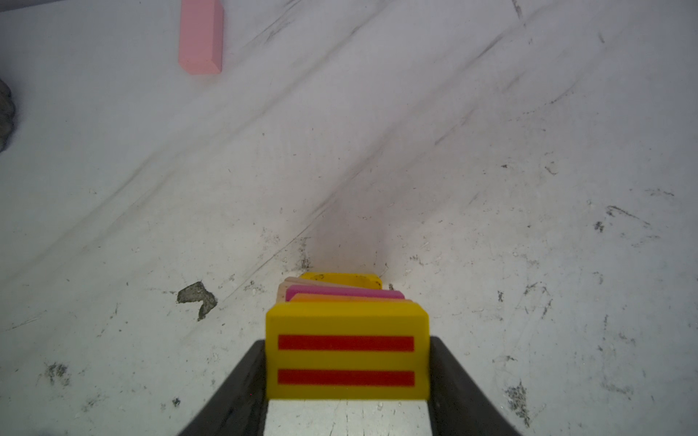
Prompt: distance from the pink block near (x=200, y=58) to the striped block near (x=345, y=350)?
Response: approx. 234 mm

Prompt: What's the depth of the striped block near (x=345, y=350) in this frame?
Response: approx. 84 mm

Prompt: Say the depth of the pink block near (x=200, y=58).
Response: approx. 202 mm

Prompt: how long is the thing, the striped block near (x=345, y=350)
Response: approx. 56 mm

